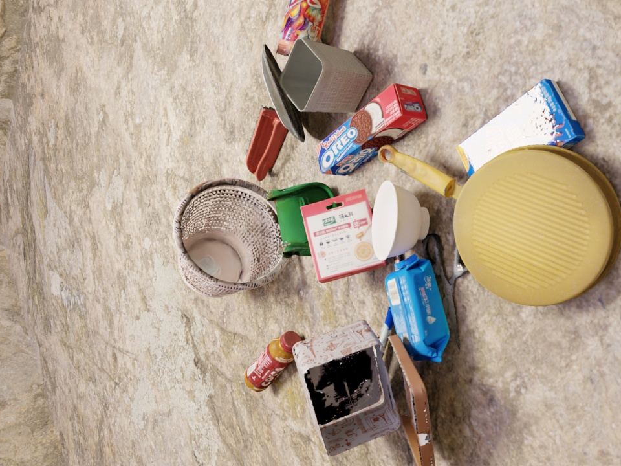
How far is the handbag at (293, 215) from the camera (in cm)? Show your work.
Edge pixels: (303, 183), (303, 256)
Physical size parallel to the image plane ≈ 12.6 cm
Size in pixels = 256 - 183 = 73 px
Focal length ≈ 590 px
Depth = focal length * physical size / size in pixels = 590 * 12.6 / 73 = 101.8 cm
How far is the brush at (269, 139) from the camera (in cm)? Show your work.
Edge pixels: (276, 113), (256, 177)
Physical size parallel to the image plane ≈ 13.1 cm
Size in pixels = sqrt((276 - 256)^2 + (177 - 113)^2) = 67 px
Depth = focal length * physical size / size in pixels = 590 * 13.1 / 67 = 115.4 cm
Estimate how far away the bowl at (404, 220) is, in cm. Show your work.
Edge pixels: (385, 181), (385, 260)
Physical size parallel to the image plane ≈ 11.7 cm
Size in pixels = 260 - 181 = 79 px
Depth = focal length * physical size / size in pixels = 590 * 11.7 / 79 = 87.4 cm
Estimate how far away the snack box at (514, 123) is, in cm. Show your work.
Edge pixels: (464, 166), (569, 106)
Physical size parallel to the image plane ≈ 15.6 cm
Size in pixels = sqrt((569 - 464)^2 + (166 - 106)^2) = 121 px
Depth = focal length * physical size / size in pixels = 590 * 15.6 / 121 = 76.1 cm
